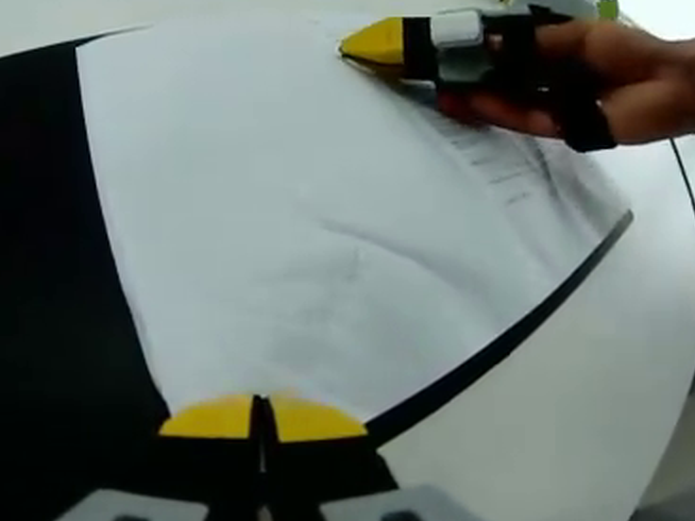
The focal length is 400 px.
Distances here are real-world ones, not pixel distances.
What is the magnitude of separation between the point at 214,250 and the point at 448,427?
11.7 cm

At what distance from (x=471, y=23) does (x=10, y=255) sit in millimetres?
258

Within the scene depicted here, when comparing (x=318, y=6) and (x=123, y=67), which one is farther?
(x=318, y=6)

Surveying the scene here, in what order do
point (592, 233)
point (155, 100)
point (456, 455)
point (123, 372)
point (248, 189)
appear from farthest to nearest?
point (592, 233), point (155, 100), point (248, 189), point (456, 455), point (123, 372)

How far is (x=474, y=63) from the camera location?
208 millimetres

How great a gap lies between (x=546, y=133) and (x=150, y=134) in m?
0.232

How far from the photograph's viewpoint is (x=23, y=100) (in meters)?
0.166

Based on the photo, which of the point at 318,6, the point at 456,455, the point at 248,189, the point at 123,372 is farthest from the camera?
the point at 318,6

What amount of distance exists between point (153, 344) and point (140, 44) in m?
0.229

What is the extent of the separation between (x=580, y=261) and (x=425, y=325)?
125 mm

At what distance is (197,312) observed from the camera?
135 millimetres

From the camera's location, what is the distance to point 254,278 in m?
0.149

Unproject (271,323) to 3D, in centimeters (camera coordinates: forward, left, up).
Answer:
(14.1, 2.7, -2.3)

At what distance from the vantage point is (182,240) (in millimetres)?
149

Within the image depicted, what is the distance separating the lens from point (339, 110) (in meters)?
0.228

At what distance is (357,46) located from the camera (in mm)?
232

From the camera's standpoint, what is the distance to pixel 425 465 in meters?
0.132

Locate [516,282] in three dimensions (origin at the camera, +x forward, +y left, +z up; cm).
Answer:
(18.6, -8.5, -1.2)

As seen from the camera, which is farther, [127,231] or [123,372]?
[127,231]

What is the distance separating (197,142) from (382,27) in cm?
13.7

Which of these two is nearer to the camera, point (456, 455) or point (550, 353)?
point (456, 455)

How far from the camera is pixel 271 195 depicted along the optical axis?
0.576 ft

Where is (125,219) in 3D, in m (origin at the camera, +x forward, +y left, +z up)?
(0.146, 0.092, 0.016)
